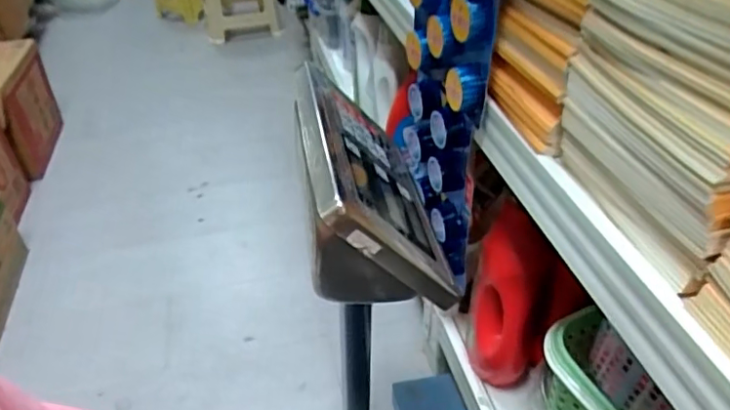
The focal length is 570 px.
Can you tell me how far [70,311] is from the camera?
4.454 feet

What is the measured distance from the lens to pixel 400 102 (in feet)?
4.130

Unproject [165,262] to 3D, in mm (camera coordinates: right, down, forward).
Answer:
(-525, 150, 1500)

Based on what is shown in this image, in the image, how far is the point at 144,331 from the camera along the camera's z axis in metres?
1.265

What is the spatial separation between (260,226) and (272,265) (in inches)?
5.64

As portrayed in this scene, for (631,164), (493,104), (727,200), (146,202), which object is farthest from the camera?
(146,202)

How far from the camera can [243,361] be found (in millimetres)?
1186

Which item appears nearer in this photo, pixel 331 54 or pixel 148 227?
pixel 148 227

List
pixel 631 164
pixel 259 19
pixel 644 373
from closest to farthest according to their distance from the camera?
pixel 631 164, pixel 644 373, pixel 259 19

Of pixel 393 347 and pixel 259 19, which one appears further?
pixel 259 19

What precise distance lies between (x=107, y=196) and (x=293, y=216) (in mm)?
594

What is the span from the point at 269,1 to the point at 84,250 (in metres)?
1.556

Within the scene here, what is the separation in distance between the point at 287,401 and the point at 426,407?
302 mm

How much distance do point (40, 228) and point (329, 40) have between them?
1.264 metres

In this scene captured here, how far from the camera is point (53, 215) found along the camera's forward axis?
165.7cm

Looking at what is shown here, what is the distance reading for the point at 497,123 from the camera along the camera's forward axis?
63.0 centimetres

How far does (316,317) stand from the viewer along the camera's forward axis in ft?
4.241

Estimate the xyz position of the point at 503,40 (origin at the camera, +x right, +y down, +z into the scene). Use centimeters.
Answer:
(14.3, -17.0, 58.9)

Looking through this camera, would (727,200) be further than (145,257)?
No

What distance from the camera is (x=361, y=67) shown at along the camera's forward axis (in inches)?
58.45

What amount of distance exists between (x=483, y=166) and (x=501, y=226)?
0.775 feet

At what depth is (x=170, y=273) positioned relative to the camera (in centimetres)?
146.8

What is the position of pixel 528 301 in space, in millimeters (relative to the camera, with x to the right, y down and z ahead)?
(223, 131, 779)
